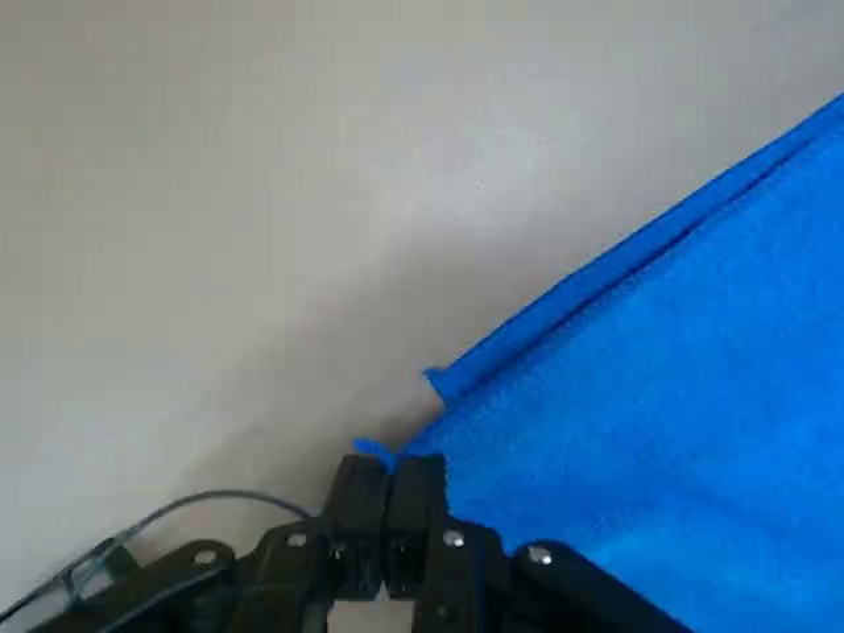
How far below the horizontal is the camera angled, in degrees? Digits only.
81
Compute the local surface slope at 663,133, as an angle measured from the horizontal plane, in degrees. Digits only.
0
